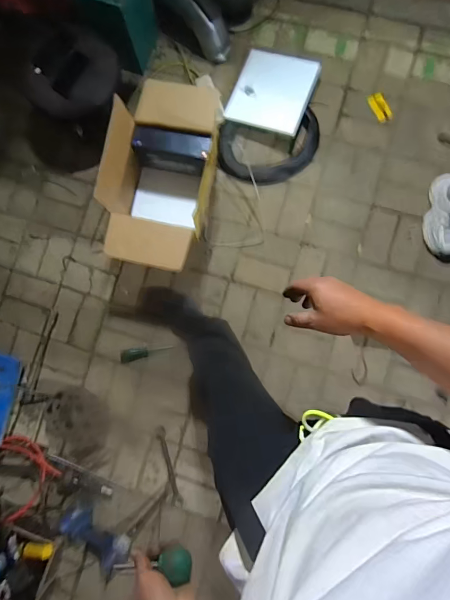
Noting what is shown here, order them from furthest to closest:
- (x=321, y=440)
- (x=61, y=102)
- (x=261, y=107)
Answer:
(x=261, y=107), (x=61, y=102), (x=321, y=440)

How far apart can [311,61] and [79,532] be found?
176.1 cm

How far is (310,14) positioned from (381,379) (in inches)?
52.09

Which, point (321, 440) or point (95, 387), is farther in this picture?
point (95, 387)

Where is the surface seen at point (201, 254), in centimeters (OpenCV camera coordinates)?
(-8.5, -16.1, 126.8)

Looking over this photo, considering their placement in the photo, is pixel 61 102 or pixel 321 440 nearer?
pixel 321 440

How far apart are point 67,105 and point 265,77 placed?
680 mm

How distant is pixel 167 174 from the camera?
1284 millimetres

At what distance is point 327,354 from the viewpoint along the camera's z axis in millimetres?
1283

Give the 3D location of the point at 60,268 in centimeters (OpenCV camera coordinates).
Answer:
(-59.9, -11.9, 129.5)

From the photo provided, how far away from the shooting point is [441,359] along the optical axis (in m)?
0.40

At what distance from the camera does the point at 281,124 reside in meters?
1.23

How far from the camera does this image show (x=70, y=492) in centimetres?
126.3

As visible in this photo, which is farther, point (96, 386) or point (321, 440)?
point (96, 386)

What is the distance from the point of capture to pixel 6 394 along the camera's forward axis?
1221 millimetres

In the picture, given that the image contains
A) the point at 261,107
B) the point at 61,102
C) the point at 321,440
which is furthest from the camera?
the point at 261,107

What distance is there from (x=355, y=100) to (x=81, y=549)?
5.900 feet

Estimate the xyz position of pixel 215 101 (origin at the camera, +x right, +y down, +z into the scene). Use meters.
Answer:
(-0.035, -0.655, 1.179)

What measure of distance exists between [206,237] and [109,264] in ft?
1.18

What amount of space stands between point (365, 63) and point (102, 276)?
1.19 metres

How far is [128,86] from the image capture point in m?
1.30

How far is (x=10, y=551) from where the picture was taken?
45.89 inches

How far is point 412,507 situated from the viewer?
32.2cm
